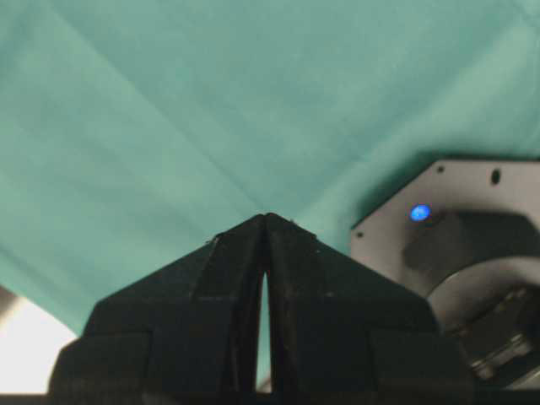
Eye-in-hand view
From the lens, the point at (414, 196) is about 40.7 cm away.
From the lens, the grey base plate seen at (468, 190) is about 39.8 cm away.
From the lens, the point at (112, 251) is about 48.5 cm away.
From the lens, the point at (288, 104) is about 41.8 cm away.
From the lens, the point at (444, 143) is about 41.2 cm away.
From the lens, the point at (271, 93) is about 41.6 cm away.
